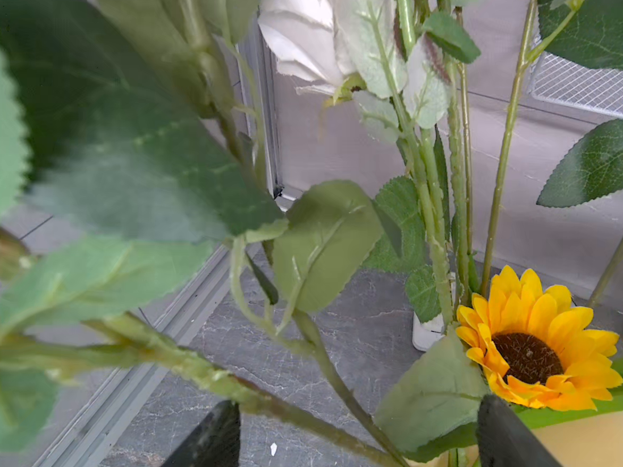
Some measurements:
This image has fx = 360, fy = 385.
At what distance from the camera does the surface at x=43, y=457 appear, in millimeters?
434 mm.
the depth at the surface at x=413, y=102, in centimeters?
12.1 cm.
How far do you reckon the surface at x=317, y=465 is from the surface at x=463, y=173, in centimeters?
32.7 cm.
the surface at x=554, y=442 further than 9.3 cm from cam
Yes.
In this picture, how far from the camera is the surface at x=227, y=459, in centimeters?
9.4 cm.
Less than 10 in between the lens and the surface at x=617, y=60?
Yes.
